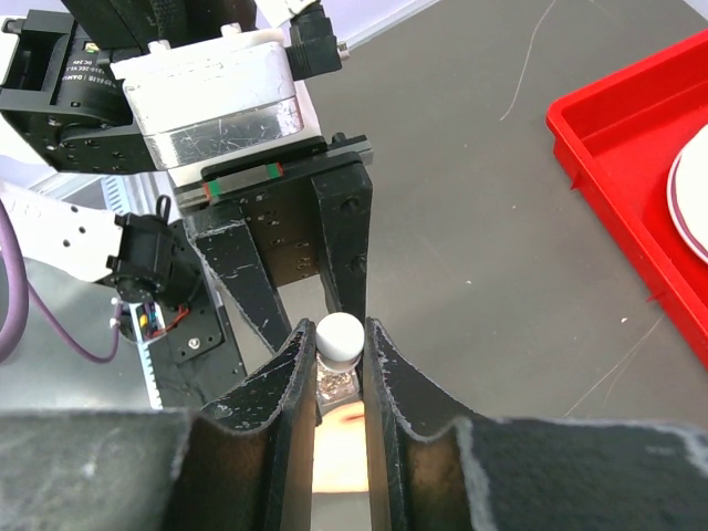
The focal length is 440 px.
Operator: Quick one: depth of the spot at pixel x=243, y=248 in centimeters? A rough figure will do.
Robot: 17 cm
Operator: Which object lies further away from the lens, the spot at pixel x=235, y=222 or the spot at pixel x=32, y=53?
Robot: the spot at pixel x=32, y=53
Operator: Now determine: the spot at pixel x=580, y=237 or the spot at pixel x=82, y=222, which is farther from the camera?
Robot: the spot at pixel x=580, y=237
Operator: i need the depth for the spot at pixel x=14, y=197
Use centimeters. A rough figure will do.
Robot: 38 cm
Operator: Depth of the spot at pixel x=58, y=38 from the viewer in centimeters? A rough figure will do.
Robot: 23 cm
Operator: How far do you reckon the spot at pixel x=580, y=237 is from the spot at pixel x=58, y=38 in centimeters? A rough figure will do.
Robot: 49 cm
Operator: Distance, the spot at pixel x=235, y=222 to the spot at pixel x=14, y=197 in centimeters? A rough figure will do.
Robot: 34 cm
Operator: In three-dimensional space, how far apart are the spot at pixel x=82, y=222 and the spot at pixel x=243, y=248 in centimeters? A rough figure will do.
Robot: 34 cm
